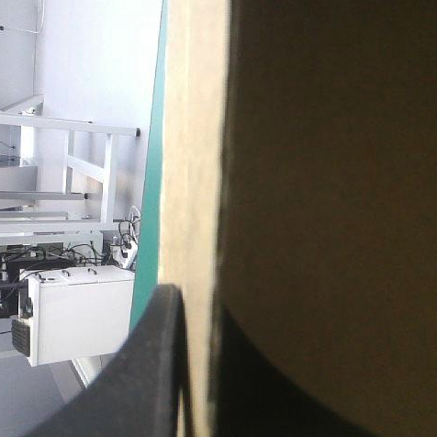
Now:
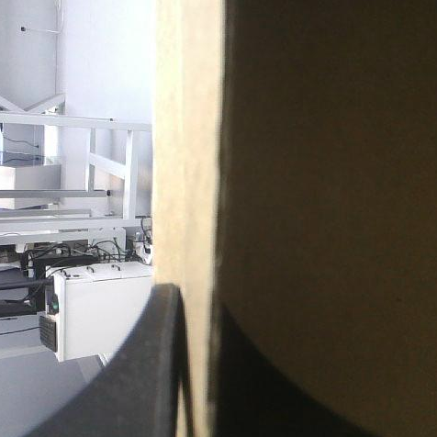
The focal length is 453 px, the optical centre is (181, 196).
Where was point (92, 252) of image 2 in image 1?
[67, 255]
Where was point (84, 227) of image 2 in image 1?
[60, 230]
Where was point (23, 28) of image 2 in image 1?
[1, 28]
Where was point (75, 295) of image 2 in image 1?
[50, 298]
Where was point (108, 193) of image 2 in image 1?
[86, 196]
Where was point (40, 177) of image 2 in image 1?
[16, 179]
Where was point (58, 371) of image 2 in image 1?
[30, 376]
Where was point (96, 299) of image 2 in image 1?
[72, 303]
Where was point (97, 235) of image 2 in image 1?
[74, 238]
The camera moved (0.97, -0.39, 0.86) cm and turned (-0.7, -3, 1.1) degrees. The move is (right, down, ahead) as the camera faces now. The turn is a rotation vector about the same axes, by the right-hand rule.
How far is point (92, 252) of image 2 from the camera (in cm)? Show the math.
Same point in image 1: (67, 255)
Lens distortion: small
Corrected for the turn = (67, 255) rotated by (0.7, 3, -1.1) degrees = (93, 251)
Disparity in x = 93 - 92 = 1 px, too small to triangulate
Depth by eye ~ 271.0 cm
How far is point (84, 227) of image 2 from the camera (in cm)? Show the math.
Same point in image 1: (60, 230)
Lens distortion: small
Corrected for the turn = (60, 230) rotated by (0.7, 3, -1.1) degrees = (86, 226)
Disparity in x = 86 - 84 = 2 px, too small to triangulate
Depth by eye ~ 259.6 cm
